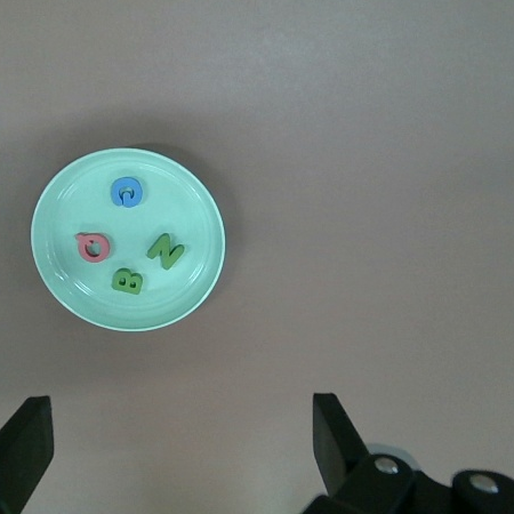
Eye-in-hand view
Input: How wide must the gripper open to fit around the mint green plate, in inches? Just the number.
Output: 7.8
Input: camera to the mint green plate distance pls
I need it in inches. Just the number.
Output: 18.3
